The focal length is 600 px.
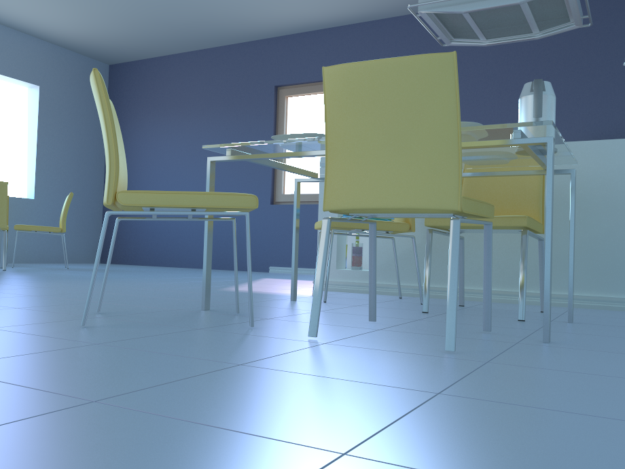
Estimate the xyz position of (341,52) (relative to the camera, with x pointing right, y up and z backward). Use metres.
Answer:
(0.29, 1.82, -6.02)

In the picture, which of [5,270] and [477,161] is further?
[5,270]

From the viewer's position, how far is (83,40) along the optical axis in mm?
6702

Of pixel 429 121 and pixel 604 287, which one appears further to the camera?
pixel 604 287

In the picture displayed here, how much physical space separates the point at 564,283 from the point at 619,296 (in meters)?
0.24

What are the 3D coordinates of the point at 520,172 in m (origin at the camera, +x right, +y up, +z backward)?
(0.78, 0.23, -2.27)

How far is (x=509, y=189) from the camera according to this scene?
259 cm

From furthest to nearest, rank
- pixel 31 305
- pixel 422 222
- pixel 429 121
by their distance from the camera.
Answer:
pixel 422 222
pixel 31 305
pixel 429 121

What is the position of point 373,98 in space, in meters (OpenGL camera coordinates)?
(0.15, 0.33, -1.49)

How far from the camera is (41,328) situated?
1.55 m

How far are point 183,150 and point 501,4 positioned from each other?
14.9 feet

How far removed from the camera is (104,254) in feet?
24.5

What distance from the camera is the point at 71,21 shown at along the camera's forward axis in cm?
615

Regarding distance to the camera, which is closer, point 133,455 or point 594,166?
point 133,455

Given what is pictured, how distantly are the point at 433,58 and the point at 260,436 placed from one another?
1.02 metres

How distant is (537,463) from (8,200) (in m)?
6.36

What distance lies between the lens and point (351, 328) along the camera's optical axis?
1.78 meters

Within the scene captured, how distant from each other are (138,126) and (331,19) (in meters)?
2.82

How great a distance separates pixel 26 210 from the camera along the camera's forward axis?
21.6 ft

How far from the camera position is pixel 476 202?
1.58m

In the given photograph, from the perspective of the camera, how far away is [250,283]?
5.56 ft

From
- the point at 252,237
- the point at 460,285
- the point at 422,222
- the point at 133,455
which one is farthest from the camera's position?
the point at 252,237

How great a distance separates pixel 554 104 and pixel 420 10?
1586 mm
